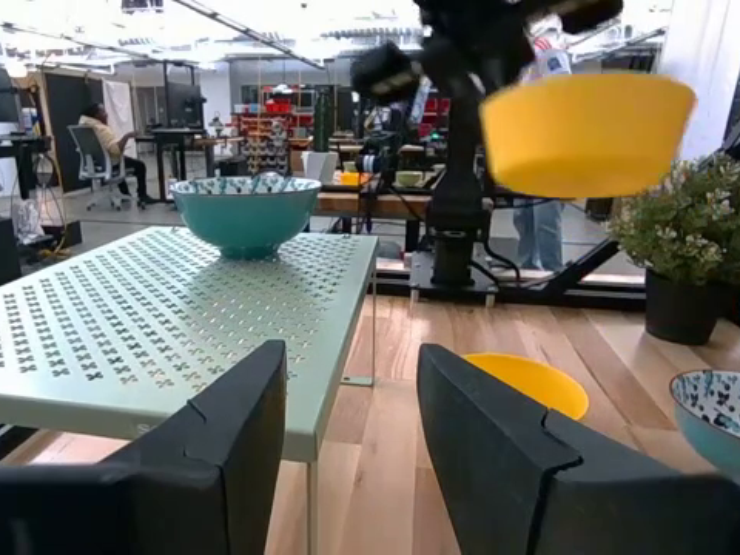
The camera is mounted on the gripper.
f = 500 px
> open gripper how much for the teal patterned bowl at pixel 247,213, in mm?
It's about 100 mm across.
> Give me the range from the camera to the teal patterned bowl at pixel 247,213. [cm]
I'd say 37.0 cm.
